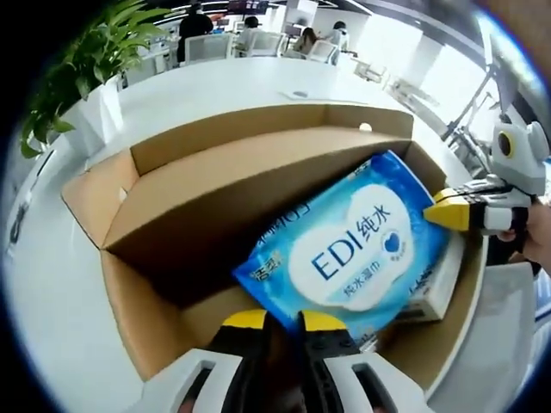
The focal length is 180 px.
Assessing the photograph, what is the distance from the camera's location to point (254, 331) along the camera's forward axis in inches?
2.93

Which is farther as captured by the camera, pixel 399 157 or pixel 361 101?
pixel 361 101

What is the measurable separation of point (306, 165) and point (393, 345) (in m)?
0.165

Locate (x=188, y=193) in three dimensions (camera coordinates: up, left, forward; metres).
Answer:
(0.015, 0.048, 0.080)

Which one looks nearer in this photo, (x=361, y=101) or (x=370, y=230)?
(x=370, y=230)

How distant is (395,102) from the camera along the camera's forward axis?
592 millimetres

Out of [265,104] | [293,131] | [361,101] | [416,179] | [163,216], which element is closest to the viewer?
[163,216]

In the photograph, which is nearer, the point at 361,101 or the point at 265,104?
the point at 265,104

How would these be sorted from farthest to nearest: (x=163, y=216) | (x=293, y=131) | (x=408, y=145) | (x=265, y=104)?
(x=265, y=104), (x=293, y=131), (x=408, y=145), (x=163, y=216)

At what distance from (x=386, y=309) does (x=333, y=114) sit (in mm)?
282

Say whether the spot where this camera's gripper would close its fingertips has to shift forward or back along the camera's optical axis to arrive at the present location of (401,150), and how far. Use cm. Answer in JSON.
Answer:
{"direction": "forward", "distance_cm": 4.0}

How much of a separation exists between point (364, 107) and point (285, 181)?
20.9 centimetres

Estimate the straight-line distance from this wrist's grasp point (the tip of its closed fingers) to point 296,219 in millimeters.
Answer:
54

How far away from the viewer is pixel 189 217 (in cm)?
8.1

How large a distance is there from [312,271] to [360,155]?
0.099m

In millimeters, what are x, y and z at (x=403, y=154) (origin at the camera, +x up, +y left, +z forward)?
(84, -144, 173)

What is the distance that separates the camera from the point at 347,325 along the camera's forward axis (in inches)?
4.19

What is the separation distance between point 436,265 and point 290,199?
139mm

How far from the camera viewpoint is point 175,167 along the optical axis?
5.60 inches

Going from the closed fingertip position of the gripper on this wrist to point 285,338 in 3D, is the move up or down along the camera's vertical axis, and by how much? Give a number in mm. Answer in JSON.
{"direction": "down", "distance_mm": 42}

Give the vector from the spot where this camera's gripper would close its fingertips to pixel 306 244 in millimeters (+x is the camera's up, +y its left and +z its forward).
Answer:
(36, -17, -4)

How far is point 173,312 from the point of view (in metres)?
0.100

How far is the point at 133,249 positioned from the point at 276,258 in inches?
3.40

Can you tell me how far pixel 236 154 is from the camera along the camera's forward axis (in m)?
0.134

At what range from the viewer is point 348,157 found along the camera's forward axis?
0.126 meters

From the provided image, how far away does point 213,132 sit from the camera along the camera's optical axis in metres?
0.187

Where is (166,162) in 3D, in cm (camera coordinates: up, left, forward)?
(7.2, 13.8, 17.1)
